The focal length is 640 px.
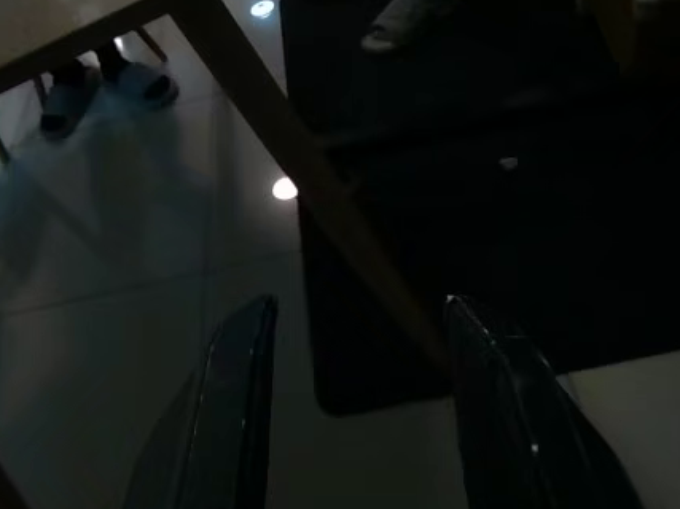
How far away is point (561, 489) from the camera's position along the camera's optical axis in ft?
0.231

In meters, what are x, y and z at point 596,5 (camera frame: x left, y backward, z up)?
(-0.442, -1.109, 0.429)

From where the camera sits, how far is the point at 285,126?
2.048 ft

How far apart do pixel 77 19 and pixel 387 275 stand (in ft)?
1.638

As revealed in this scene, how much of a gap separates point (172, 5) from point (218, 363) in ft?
1.335

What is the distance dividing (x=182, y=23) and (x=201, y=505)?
0.534 m

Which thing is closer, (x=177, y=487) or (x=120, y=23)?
(x=177, y=487)

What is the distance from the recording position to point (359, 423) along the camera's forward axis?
937 millimetres

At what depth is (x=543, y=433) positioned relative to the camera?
0.077 metres

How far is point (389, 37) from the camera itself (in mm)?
1442

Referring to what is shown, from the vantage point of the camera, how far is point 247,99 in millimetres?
602

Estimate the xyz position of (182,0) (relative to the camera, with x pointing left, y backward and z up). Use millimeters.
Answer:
(108, -433, 174)

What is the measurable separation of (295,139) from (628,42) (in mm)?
647

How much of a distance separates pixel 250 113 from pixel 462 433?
55.3 cm

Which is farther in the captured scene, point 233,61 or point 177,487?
point 233,61

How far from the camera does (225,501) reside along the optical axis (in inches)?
2.66

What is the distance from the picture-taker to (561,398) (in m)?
0.082

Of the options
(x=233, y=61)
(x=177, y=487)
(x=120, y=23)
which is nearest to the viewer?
(x=177, y=487)

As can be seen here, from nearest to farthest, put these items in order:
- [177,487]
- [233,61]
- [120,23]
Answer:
[177,487] < [120,23] < [233,61]

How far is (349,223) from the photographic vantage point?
0.744m

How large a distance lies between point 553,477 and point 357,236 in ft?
2.267

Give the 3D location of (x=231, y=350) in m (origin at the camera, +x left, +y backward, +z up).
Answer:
(0.014, -0.086, -0.013)
